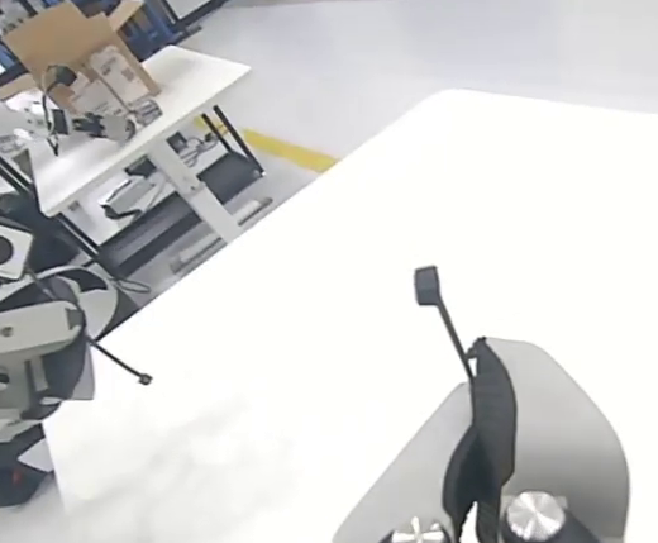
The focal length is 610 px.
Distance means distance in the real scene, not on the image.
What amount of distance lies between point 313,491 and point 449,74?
2198 mm

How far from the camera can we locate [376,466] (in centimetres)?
35.1

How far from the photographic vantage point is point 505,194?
0.495 meters

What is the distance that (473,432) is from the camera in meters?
0.103

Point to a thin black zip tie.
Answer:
(446, 318)

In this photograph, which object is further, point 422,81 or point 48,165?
point 422,81

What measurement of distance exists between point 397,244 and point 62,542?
58.60 inches

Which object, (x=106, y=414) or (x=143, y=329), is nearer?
(x=106, y=414)

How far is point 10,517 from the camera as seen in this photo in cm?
180.3

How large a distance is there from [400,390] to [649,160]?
0.882ft

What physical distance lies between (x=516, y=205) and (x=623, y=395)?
22.5cm

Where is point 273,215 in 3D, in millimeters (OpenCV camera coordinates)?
(-46, -55, 691)

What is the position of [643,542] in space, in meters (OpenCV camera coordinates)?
(0.147, 0.125, 0.224)

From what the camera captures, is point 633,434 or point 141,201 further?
point 141,201

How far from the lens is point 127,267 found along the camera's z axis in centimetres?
252.1

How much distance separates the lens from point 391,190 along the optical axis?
60.2 cm

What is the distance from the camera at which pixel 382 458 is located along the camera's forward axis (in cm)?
35.2

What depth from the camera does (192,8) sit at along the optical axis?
5045 millimetres
